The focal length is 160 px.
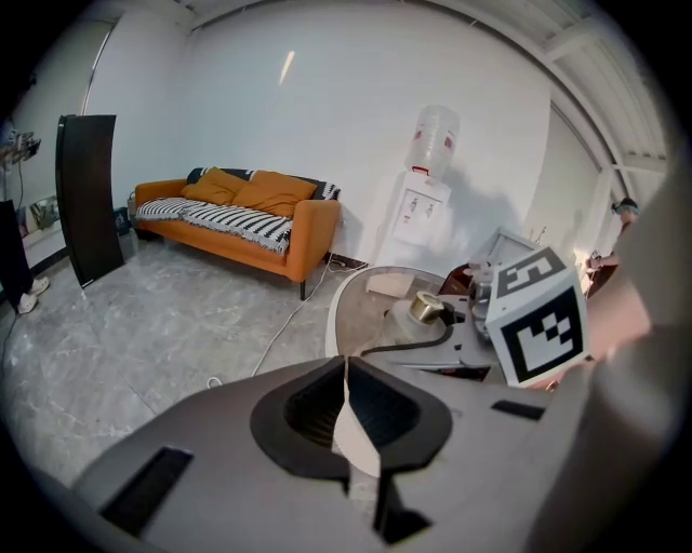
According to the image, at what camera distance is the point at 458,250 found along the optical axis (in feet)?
4.276

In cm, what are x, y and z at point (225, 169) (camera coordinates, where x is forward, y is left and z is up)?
(119.7, 116.7, 104.2)

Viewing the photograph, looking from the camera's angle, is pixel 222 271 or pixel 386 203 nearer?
pixel 222 271

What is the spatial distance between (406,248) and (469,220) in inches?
28.86

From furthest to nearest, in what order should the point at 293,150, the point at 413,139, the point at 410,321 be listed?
the point at 293,150
the point at 413,139
the point at 410,321

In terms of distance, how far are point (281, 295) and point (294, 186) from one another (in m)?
0.785

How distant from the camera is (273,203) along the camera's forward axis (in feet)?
3.275

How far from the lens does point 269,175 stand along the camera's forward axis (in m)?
1.087

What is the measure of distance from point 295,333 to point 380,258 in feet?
2.323

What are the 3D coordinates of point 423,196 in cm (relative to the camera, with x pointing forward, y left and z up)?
(87.9, -46.7, 48.9)

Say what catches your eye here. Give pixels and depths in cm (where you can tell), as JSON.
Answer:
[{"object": "orange sofa", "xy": [243, 244], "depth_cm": 75.1}, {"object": "water dispenser", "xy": [421, 205]}]

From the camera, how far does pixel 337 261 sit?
4.999ft

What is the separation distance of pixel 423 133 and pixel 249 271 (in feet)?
4.891

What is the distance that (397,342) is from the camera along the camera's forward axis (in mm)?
153

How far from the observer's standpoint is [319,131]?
101.9 cm

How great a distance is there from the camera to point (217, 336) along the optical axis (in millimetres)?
608

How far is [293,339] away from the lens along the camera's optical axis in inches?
28.55
